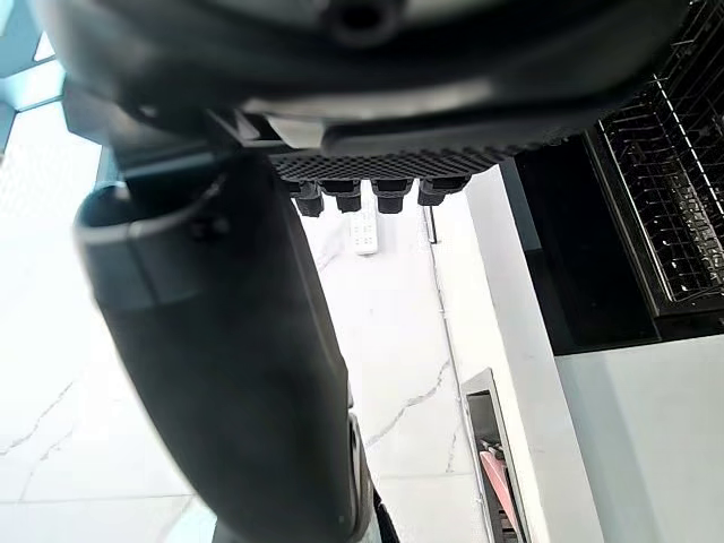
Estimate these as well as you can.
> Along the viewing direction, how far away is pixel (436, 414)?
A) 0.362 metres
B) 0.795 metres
B) 0.795 metres
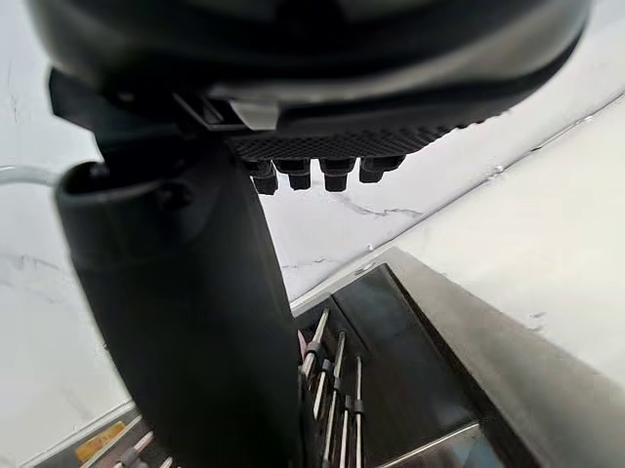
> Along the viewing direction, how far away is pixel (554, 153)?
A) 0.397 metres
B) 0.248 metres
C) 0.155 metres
A) 0.397 metres
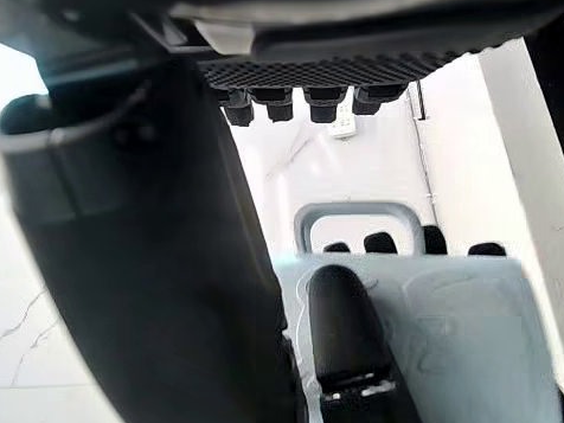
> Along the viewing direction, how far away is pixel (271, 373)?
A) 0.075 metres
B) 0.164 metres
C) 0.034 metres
A) 0.075 metres
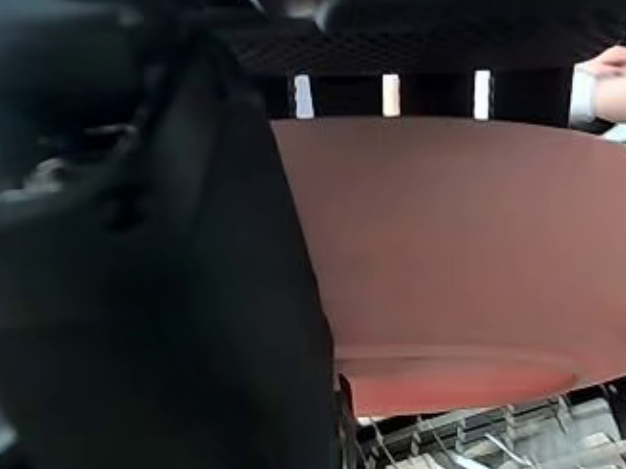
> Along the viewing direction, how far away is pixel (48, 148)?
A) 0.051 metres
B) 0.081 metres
A) 0.051 metres
